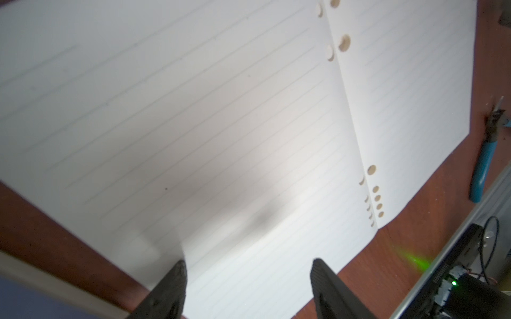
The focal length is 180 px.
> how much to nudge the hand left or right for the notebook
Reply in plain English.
Around 0.5 inches to the left.
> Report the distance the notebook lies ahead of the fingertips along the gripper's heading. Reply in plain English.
Something like 0.8 inches.
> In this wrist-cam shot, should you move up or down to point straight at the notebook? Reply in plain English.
Direction: up.
